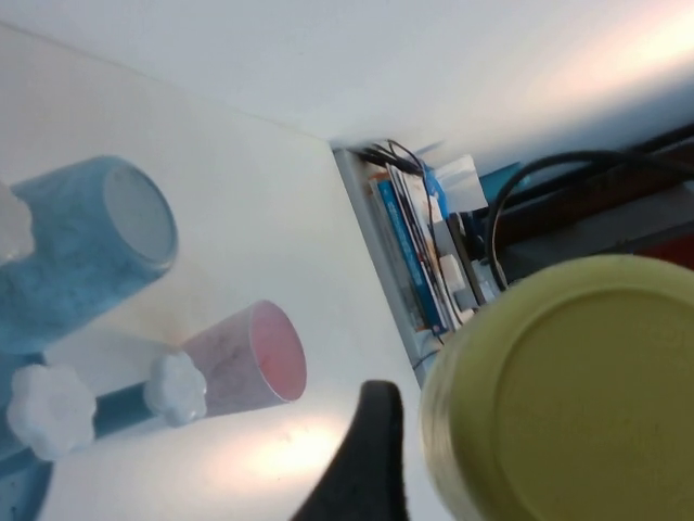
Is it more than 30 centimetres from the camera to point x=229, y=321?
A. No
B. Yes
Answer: B
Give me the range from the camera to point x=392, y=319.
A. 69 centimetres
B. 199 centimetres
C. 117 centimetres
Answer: C
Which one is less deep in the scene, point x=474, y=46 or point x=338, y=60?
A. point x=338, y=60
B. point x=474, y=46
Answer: A
